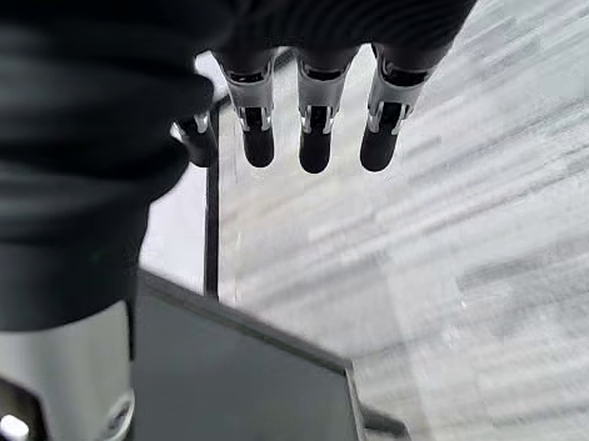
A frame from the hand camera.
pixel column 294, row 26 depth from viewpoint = 8 centimetres
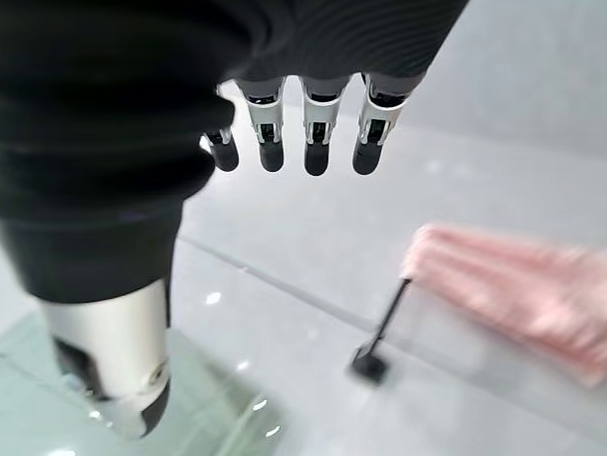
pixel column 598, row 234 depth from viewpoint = 70 centimetres
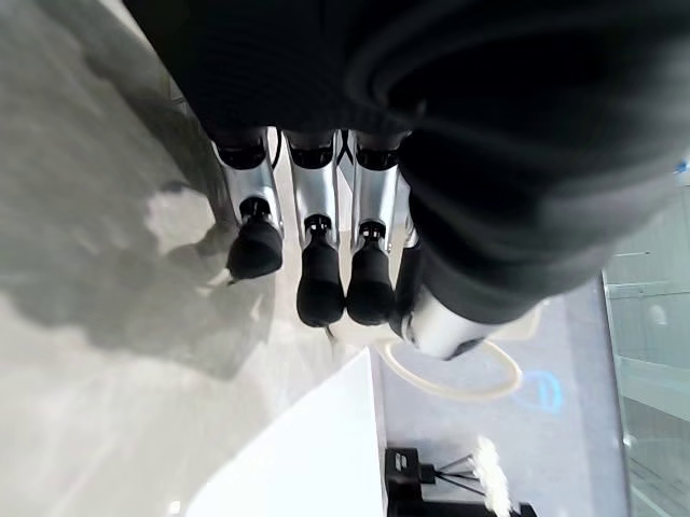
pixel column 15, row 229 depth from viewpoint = 8 centimetres
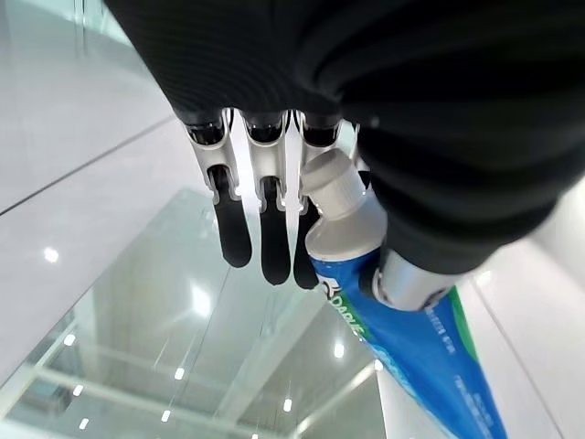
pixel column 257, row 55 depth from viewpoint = 6 centimetres
